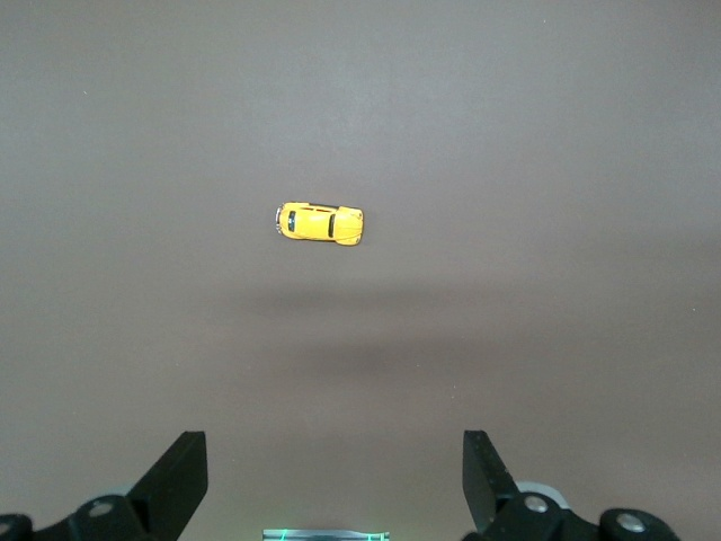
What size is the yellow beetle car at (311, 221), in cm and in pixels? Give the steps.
Actual size ≈ 10.7 cm
Edges: (277, 218), (362, 227)
Size in the image = √((362 - 277)² + (227 - 218)²) = 85 px
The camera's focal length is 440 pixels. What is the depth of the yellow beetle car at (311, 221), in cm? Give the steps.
Depth = focal length · actual size / size in the image = 440 · 10.7 / 85 = 55.4 cm
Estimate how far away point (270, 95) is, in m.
0.538
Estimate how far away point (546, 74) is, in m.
0.527
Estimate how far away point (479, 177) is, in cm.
55.4
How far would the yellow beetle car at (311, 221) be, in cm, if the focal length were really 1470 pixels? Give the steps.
Depth = focal length · actual size / size in the image = 1470 · 10.7 / 85 = 185.0 cm
